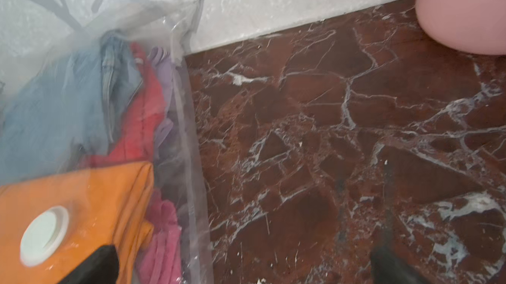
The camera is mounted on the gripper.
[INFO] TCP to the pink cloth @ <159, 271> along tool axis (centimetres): 12.1
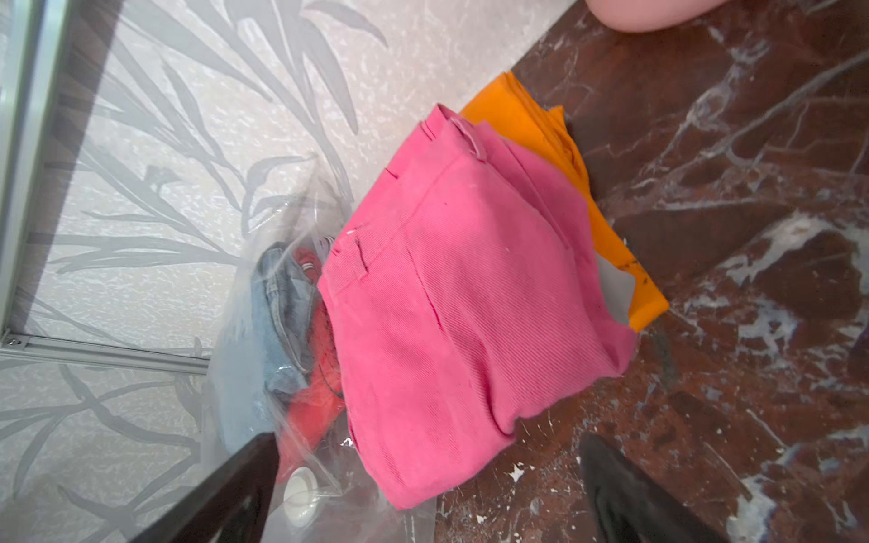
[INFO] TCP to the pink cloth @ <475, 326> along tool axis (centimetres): 8.4
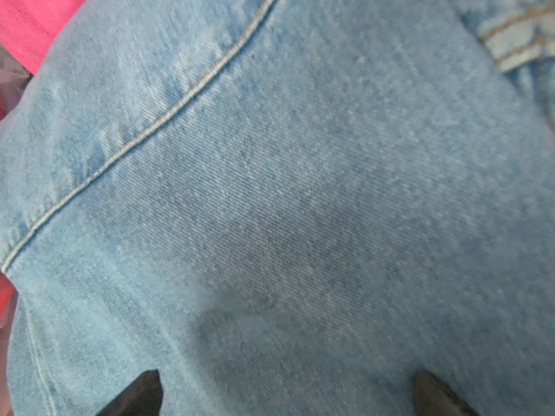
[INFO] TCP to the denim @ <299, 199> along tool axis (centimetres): 2.6
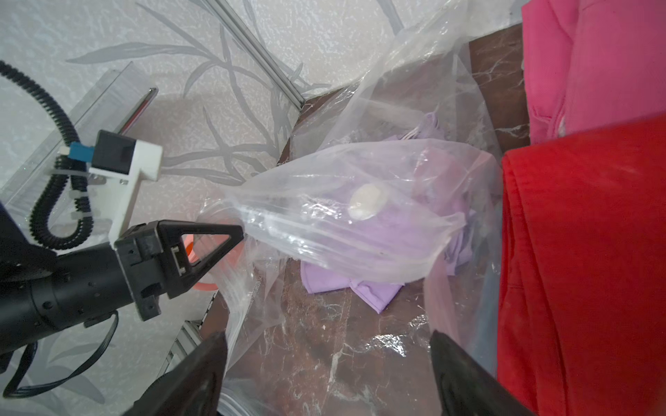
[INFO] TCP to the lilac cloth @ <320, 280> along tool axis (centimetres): 23.8
